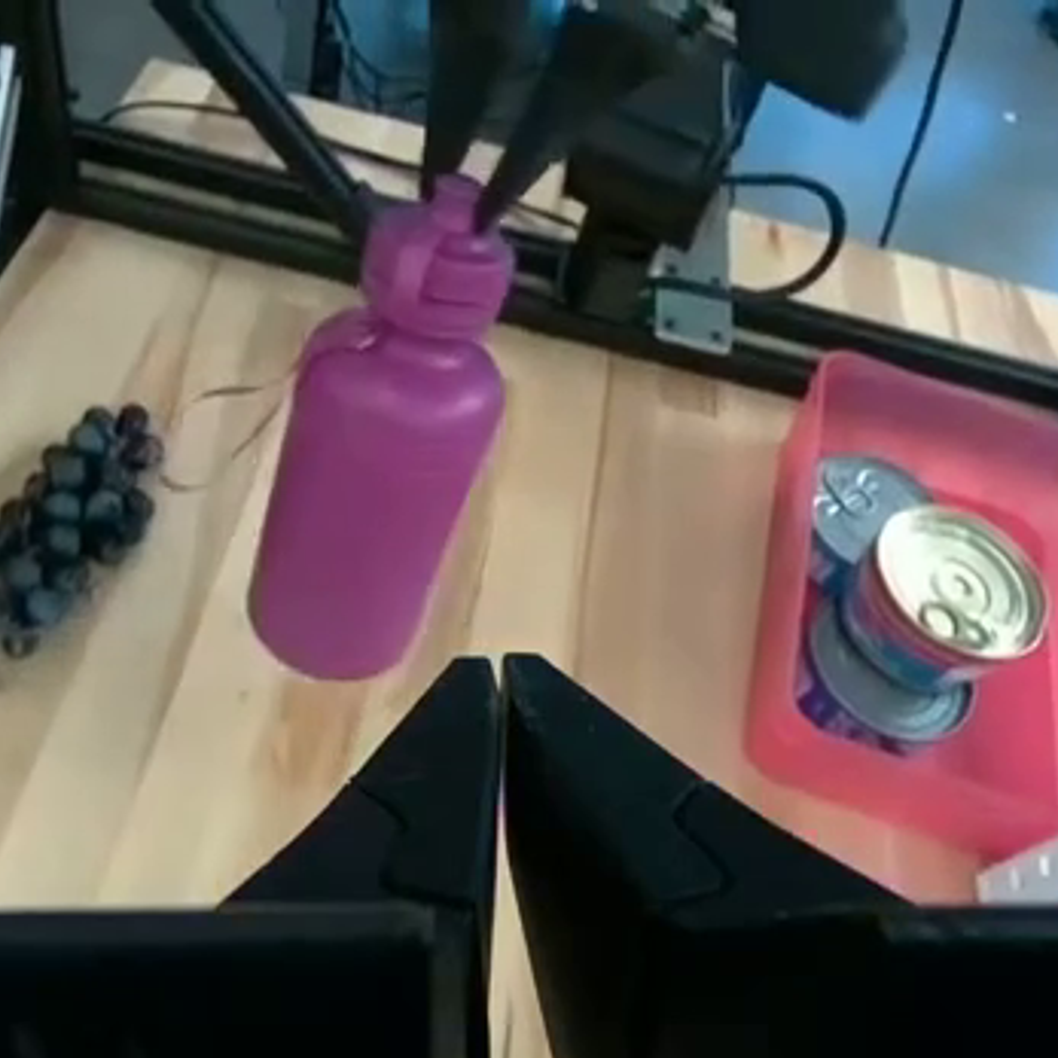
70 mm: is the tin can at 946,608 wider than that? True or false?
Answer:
True
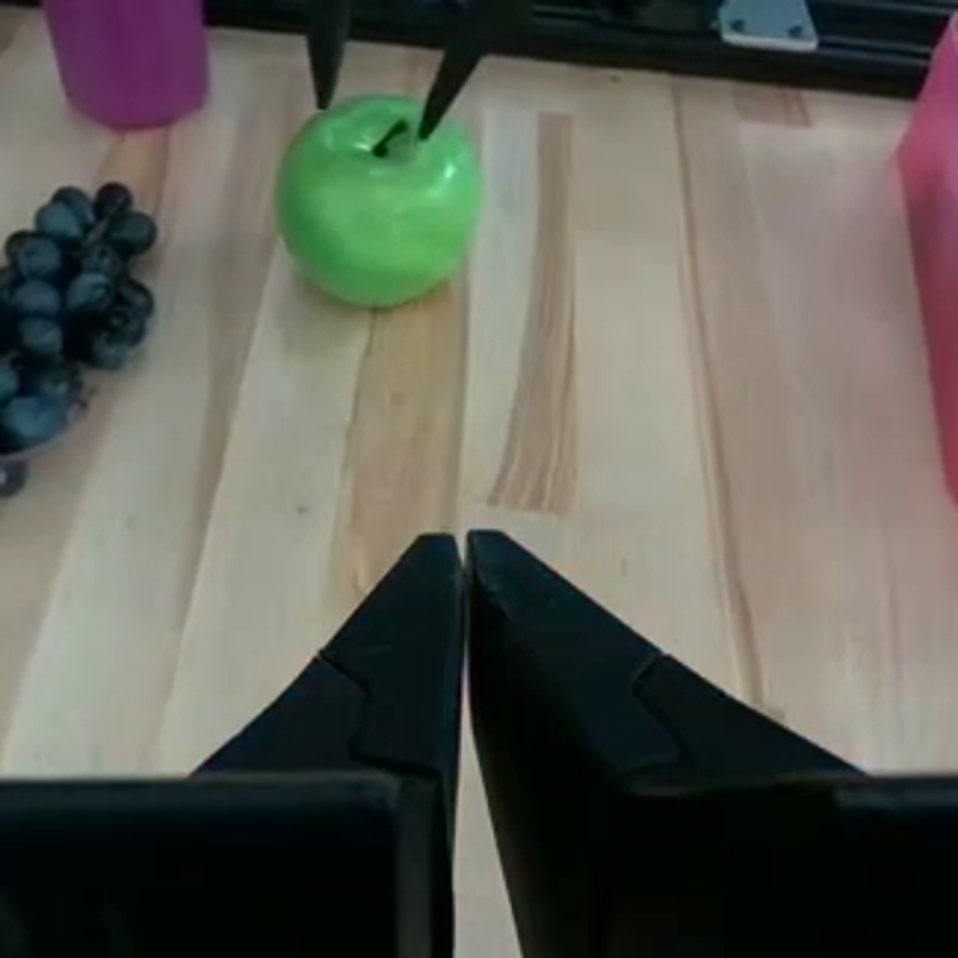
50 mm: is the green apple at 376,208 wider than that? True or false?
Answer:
True
